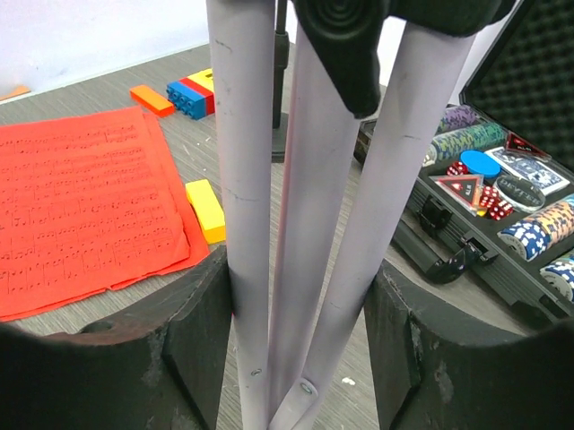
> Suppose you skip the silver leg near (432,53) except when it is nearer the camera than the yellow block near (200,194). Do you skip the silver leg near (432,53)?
No
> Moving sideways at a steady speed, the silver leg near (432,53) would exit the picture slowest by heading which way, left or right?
Left
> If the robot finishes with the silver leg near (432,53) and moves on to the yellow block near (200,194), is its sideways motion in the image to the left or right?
Left
